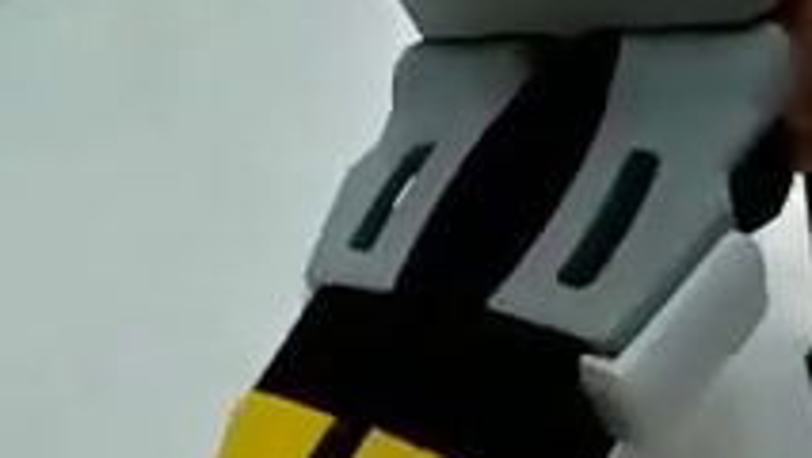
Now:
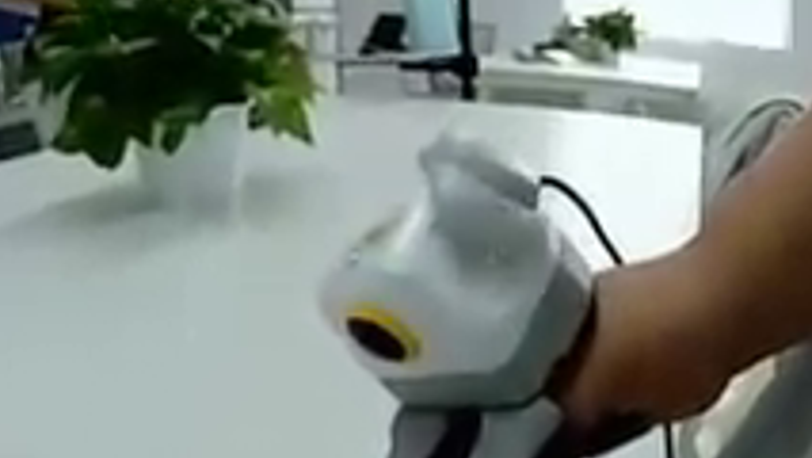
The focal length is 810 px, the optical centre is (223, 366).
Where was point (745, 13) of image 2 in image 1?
out of view
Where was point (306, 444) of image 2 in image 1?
[230, 254]
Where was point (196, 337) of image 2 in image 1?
[37, 103]
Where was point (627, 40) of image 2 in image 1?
out of view
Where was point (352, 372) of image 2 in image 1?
[279, 138]
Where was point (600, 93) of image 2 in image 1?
out of view
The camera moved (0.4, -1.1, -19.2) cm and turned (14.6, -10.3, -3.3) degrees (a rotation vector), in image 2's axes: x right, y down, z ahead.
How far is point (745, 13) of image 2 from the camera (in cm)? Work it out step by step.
In image 1: out of view, so can't triangulate
Estimated depth ≈ 408.1 cm
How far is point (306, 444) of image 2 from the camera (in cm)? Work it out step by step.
In image 1: (230, 254)
Lens distortion: small
With the camera's turn undone = (230, 254) rotated by (-14.6, 10.3, 3.3) degrees = (379, 467)
Shift in x = 379 - 306 = 73 px
Pixels from centre = 379 - 223 = 156 px
Depth = (focal length × move right - pixels from centre × move ahead) / shift = (810 × 0.4 - 156 × (-19.2)) / 73 = (324 - (-2995.2)) / 73 = 3319.2 / 73 = 45.5 cm
